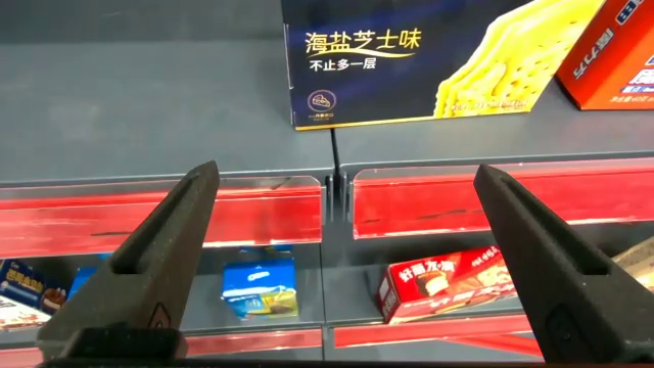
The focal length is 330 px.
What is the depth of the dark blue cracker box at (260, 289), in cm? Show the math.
Actual size ≈ 9.4 cm
Endpoints: (221, 293), (295, 287)
Size in the image = √((295 - 221)² + (293 - 287)²) = 74 px
Depth = focal length × actual size / size in the image = 330 × 9.4 / 74 = 41.9 cm
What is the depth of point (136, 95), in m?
0.231
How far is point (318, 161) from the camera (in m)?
0.203
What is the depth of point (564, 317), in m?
0.078
